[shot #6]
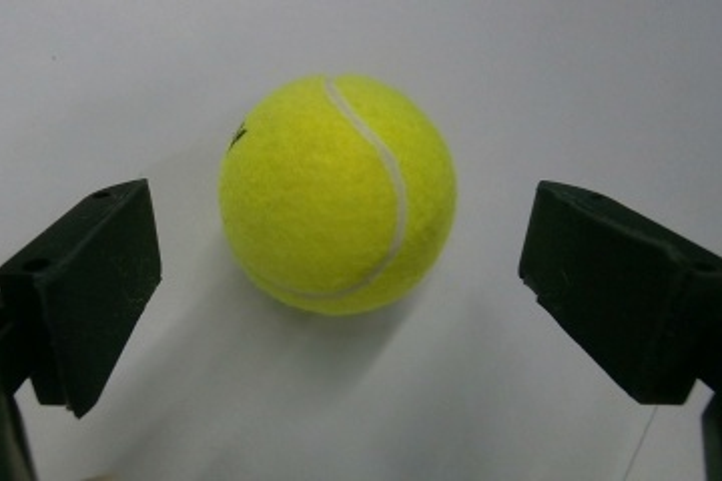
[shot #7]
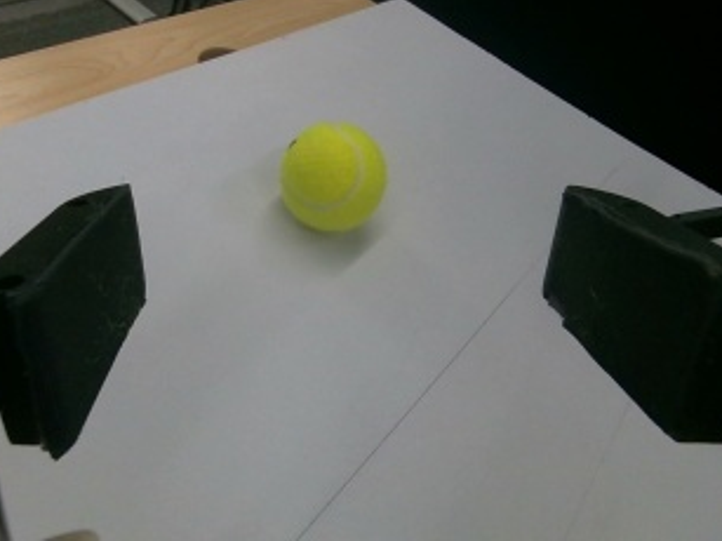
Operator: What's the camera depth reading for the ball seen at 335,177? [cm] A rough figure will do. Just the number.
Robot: 29
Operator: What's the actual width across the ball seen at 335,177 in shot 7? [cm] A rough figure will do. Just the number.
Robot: 6
